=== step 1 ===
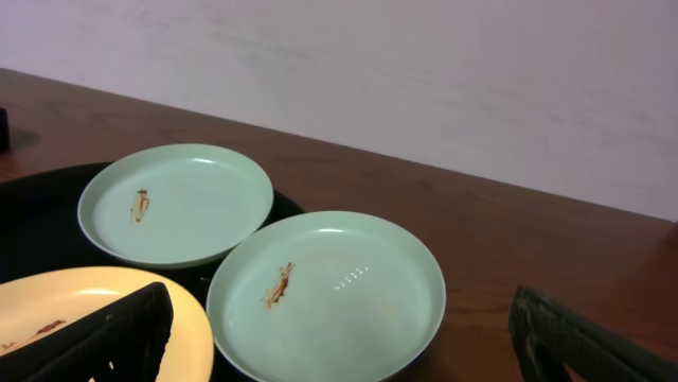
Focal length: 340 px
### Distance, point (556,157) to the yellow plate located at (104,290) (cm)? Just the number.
63.4

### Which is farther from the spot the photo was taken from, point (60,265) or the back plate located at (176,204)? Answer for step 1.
back plate located at (176,204)

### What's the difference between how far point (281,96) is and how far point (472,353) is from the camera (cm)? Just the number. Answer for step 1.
30.5

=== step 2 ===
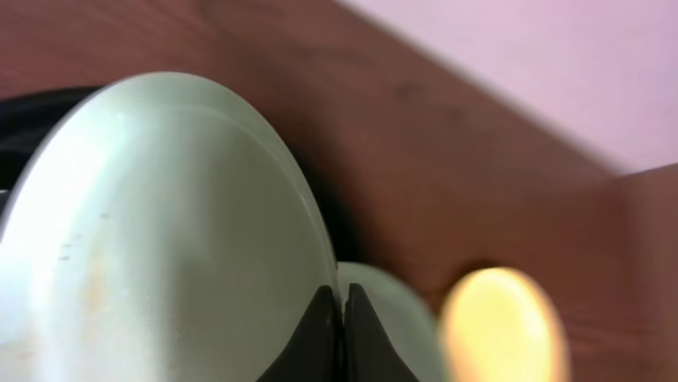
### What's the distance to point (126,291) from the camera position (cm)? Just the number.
12.7

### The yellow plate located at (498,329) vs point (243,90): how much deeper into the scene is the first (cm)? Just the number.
6.8

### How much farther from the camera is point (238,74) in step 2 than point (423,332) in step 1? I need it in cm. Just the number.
9.8

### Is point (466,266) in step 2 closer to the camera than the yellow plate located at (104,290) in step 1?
No.

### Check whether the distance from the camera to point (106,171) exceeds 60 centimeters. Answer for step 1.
No.

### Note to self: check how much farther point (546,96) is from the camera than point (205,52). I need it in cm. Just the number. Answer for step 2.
18.8

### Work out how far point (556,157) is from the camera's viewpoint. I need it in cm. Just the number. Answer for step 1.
56.4

